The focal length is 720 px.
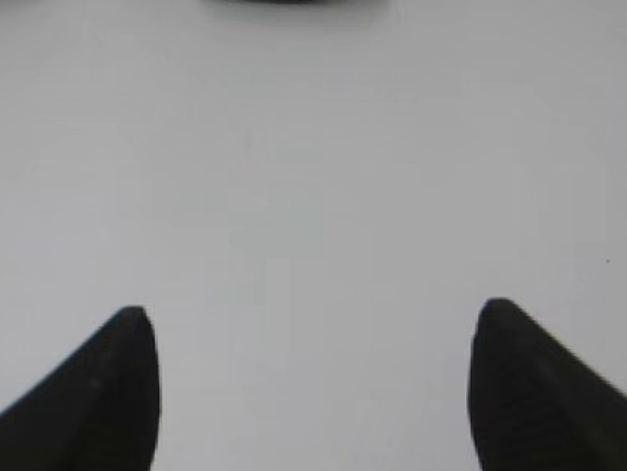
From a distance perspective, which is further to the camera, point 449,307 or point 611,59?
point 611,59

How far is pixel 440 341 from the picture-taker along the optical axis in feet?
1.21

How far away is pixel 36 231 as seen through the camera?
40.9 centimetres

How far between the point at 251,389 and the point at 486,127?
226 millimetres

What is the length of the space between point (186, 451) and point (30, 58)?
301 millimetres

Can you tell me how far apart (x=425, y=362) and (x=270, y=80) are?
222 mm

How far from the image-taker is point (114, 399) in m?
0.10

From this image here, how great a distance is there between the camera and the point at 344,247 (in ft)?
1.32

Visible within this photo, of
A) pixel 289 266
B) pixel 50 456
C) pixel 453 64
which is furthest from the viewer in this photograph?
pixel 453 64

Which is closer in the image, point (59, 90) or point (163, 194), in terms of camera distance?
point (163, 194)

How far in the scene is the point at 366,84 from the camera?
1.573ft

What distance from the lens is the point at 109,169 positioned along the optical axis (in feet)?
1.43

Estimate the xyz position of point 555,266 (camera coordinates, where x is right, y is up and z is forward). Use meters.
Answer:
(0.133, -0.017, 0.397)

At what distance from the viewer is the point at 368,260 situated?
0.40m

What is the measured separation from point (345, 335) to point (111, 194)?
163 millimetres

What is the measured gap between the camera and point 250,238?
406 mm

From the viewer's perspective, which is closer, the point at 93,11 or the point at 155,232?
the point at 155,232

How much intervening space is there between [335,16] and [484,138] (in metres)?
0.15

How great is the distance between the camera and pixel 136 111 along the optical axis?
0.46 m

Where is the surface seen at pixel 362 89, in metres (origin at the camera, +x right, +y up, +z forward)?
(0.032, 0.097, 0.478)

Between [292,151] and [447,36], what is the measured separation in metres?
0.15

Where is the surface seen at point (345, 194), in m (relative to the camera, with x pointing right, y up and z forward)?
(0.019, 0.024, 0.425)

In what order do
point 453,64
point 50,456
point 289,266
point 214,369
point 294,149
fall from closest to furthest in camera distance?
point 50,456
point 214,369
point 289,266
point 294,149
point 453,64
